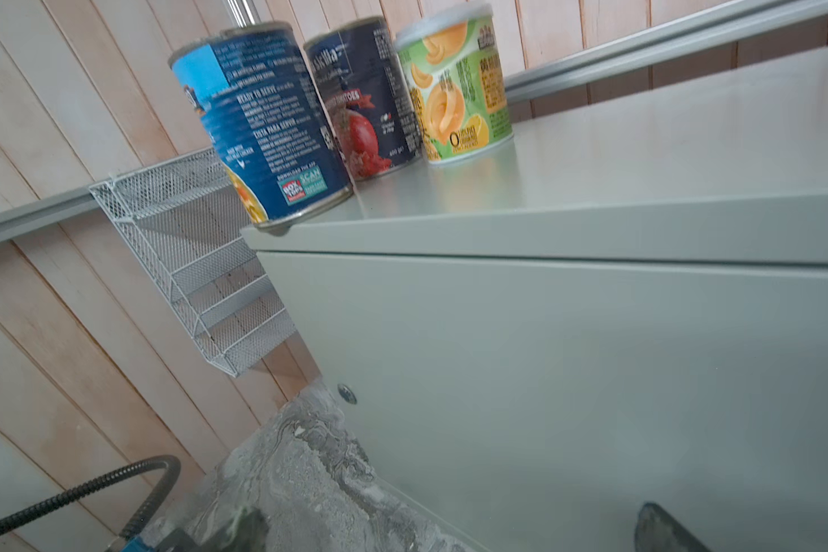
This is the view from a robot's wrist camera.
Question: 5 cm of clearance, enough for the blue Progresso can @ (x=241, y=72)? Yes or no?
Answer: no

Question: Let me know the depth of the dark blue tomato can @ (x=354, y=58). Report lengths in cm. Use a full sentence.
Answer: Along the camera's viewing axis, the dark blue tomato can @ (x=354, y=58) is 30.2 cm out.

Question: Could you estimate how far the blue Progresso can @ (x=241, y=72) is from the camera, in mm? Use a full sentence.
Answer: The blue Progresso can @ (x=241, y=72) has a depth from the camera of 237 mm.

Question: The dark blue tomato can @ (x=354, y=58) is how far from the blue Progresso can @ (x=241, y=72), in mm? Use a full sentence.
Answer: Measured in 3D, the distance from the blue Progresso can @ (x=241, y=72) to the dark blue tomato can @ (x=354, y=58) is 98 mm.

